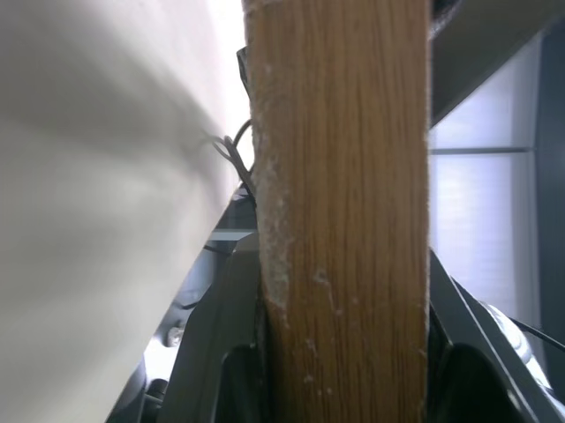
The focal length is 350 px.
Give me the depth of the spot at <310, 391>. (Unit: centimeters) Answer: approx. 6.0 cm
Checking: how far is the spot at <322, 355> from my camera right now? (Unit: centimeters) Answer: approx. 6.0 cm
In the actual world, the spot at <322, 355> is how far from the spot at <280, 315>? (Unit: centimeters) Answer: approx. 1.0 cm
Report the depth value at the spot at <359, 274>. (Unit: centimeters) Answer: approx. 6.0 cm
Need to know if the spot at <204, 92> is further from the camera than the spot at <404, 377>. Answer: yep
